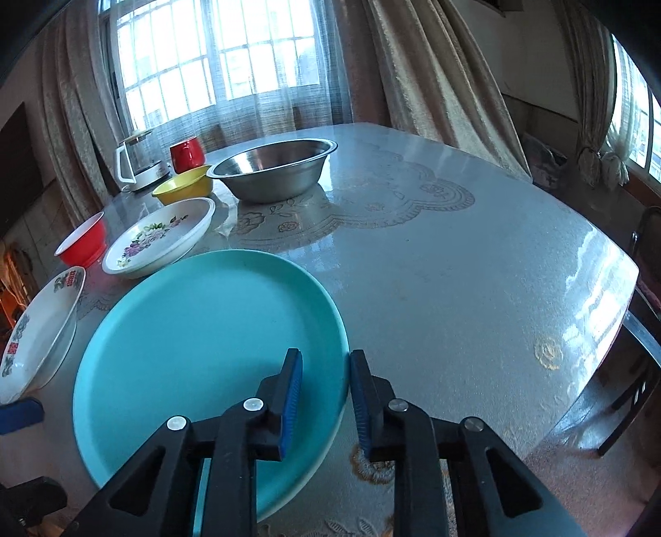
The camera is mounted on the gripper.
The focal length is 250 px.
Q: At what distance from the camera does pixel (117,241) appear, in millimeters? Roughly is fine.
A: About 237 mm.
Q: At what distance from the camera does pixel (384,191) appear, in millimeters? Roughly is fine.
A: About 287 mm.
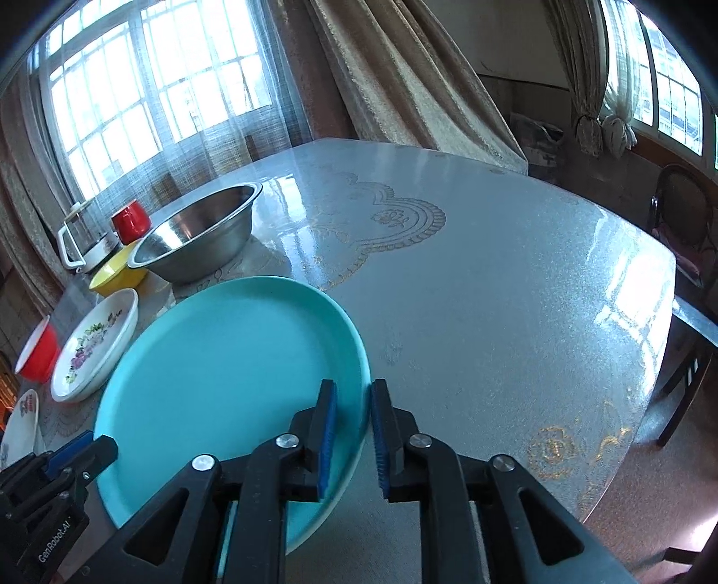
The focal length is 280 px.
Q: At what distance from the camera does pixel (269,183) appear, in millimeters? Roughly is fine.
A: About 461 mm.
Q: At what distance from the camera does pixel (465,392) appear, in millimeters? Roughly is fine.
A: About 123 mm.
